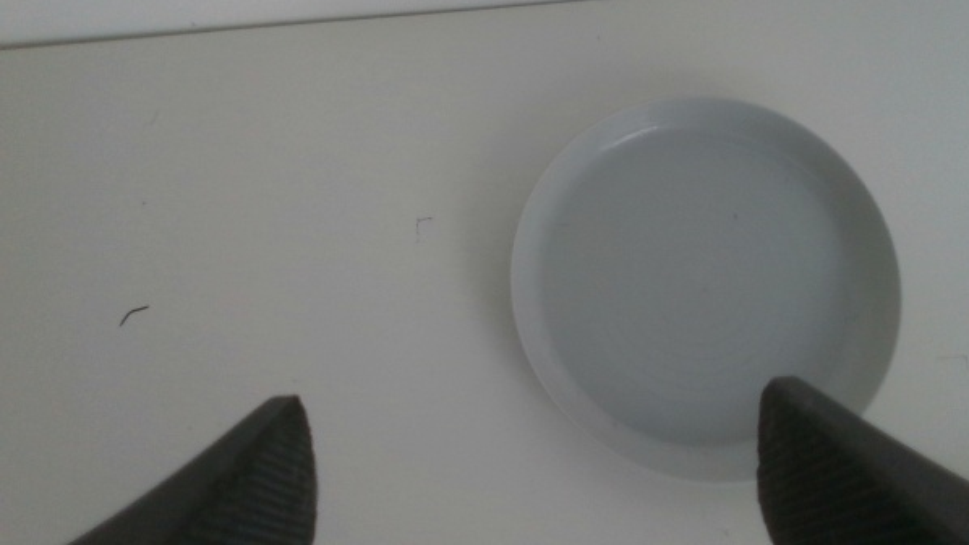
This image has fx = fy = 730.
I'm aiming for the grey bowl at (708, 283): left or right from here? Right.
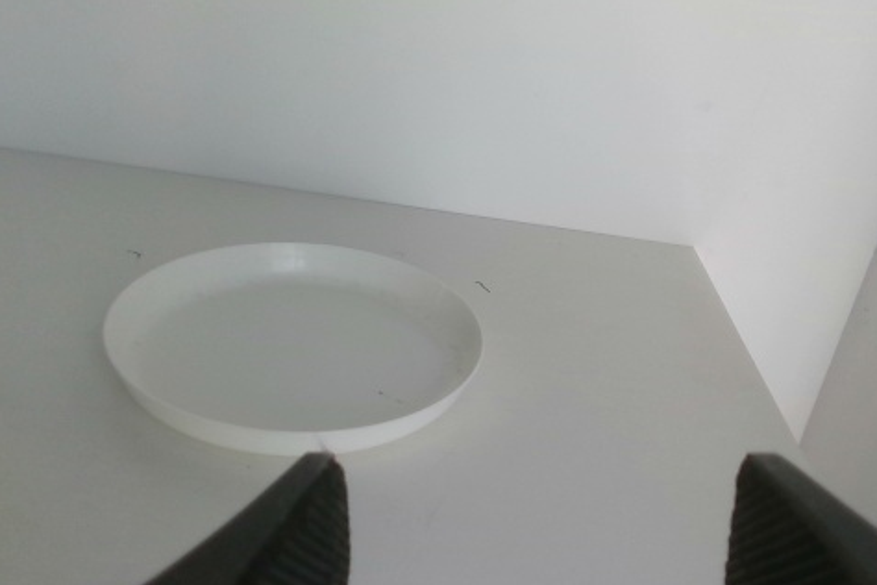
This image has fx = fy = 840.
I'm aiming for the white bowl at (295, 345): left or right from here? Left.
